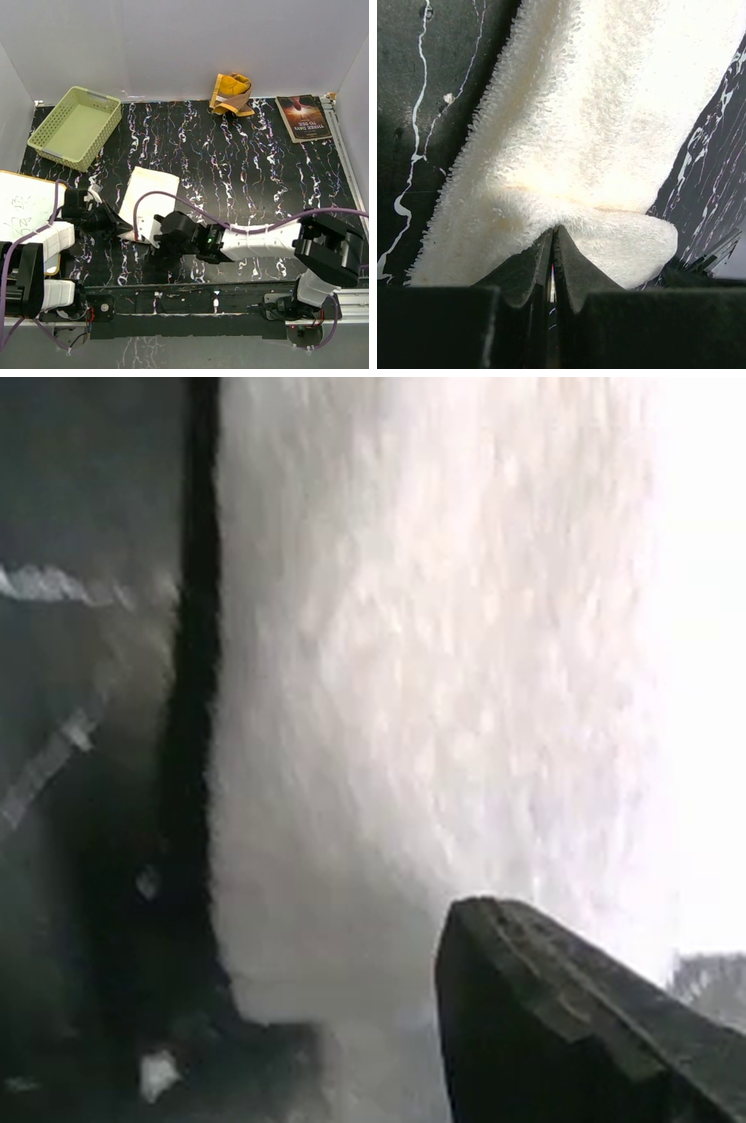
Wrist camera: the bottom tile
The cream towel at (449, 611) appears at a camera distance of 176 mm.
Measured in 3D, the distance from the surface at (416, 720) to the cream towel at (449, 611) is 14 mm.
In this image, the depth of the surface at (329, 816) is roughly 174 mm.
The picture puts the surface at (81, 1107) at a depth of 186 mm.
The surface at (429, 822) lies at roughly 177 mm from the camera.
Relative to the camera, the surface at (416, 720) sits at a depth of 175 mm.
